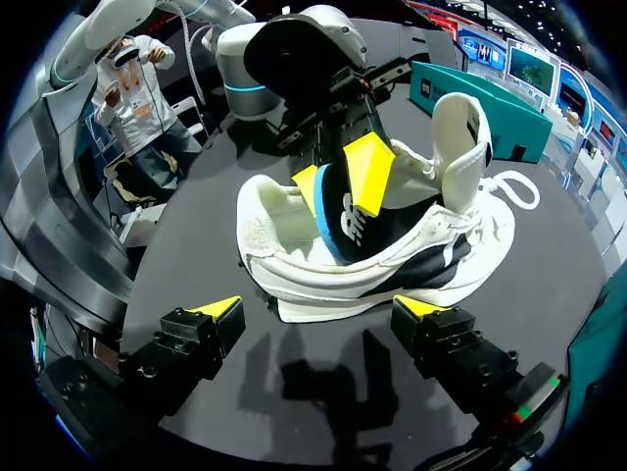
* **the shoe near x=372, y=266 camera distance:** 0.112 m.
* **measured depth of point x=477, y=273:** 0.145 m.
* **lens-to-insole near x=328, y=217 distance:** 0.098 m.
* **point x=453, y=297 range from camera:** 0.156 m.
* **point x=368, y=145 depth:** 0.104 m.
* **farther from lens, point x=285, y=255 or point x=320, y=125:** Point x=320, y=125.
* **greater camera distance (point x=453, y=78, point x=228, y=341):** Point x=453, y=78.
